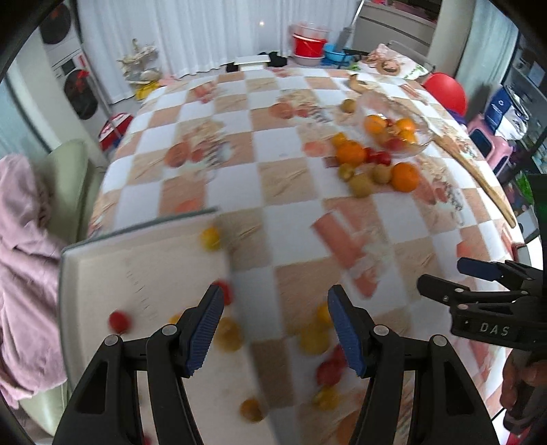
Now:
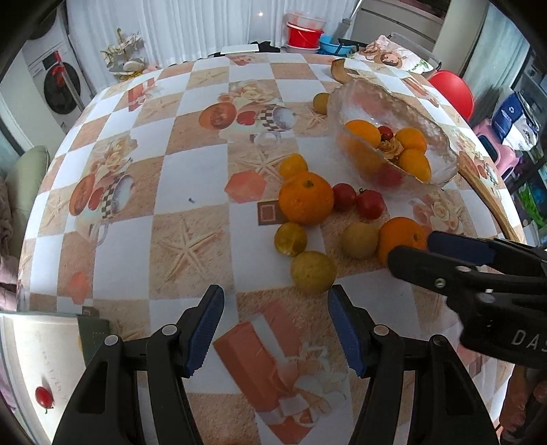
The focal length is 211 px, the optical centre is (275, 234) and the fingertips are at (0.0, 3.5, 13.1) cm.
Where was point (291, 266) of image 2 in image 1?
[349, 186]
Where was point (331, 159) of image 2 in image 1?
[359, 137]
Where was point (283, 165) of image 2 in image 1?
[333, 139]
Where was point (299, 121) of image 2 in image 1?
[336, 116]
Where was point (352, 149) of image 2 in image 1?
[371, 131]
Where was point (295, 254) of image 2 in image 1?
[351, 177]
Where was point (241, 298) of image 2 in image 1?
[325, 201]
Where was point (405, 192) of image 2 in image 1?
[403, 153]
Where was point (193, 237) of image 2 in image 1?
[288, 172]
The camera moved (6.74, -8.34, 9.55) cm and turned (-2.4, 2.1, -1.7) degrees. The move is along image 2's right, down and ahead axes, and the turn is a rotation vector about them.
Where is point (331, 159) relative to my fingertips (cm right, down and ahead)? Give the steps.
Same point in image 1: (359, 137)
Lens distortion: too large to triangulate
Estimated depth ≈ 17.5 cm
Right of the camera ≈ 5.0 cm
Down from the camera ≈ -6.7 cm
Offset = (right, down, depth) − fingertips = (5.0, -6.7, 17.5) − (0.0, 3.5, 13.1) = (5.0, -10.2, 4.4) cm
Between the fingers? no
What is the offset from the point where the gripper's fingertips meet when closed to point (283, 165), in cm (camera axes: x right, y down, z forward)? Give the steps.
Same point in image 1: (333, 139)
Lens distortion: too large to triangulate
Estimated depth ≈ 15.0 cm
Right of the camera = (x − centre x) × depth / focal length = (283 − 275) × 15.0 / 211 = 0.6 cm
Down from the camera = (y − centre y) × depth / focal length = (165 − 234) × 15.0 / 211 = -4.9 cm
Offset = (right, down, depth) − fingertips = (0.6, -4.9, 15.0) − (0.0, 3.5, 13.1) = (0.6, -8.4, 1.9) cm
Between the fingers? no
